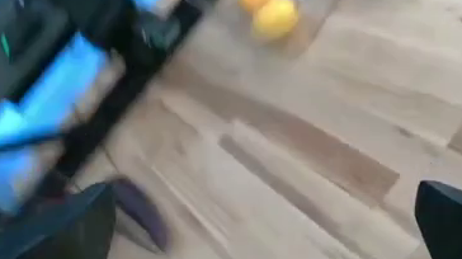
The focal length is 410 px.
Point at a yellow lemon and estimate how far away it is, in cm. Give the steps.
Position in the image: (276, 15)
Edges: (258, 34), (294, 3)
Size in the image = sqrt((294 - 258)^2 + (34 - 3)^2) = 48 px
Actual size: about 6.3 cm
Distance from the camera = focal length * actual size / size in the image = 410 * 6.3 / 48 = 53.8 cm
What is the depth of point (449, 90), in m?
0.412
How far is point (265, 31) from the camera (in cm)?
55.1
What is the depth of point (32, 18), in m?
0.980
